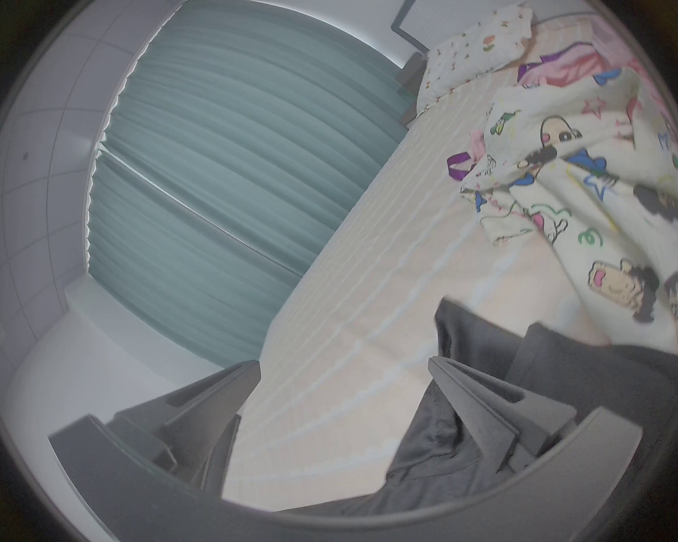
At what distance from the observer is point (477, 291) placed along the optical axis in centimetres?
15.6

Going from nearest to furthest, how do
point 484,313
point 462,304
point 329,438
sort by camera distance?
point 484,313, point 462,304, point 329,438

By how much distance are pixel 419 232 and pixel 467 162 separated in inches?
6.05

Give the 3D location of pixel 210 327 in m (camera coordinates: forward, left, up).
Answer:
(1.628, 1.331, -0.585)

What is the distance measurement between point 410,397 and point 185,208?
1701mm

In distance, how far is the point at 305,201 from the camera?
1.226 meters

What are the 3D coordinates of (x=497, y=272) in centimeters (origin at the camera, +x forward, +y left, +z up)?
(14.5, -15.4, -0.1)

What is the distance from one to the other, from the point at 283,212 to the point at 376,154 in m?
0.773

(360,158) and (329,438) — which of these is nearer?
(329,438)

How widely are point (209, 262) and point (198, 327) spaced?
2.716 feet

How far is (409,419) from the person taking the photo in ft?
0.464

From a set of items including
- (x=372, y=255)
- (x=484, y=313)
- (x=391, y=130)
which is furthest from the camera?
(x=391, y=130)

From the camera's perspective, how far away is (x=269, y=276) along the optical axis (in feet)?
4.719

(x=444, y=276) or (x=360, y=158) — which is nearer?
(x=444, y=276)

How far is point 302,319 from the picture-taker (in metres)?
0.623

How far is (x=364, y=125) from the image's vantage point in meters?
1.041

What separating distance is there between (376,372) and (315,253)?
122.6 cm

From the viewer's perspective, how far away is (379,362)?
22.2cm

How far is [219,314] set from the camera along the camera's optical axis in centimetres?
156.9

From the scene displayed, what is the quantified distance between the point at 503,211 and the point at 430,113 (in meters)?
0.794

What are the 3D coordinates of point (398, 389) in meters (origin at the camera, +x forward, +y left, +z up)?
(0.174, -0.065, -0.129)

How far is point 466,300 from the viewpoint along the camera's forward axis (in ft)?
0.537

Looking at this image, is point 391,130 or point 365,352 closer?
point 365,352
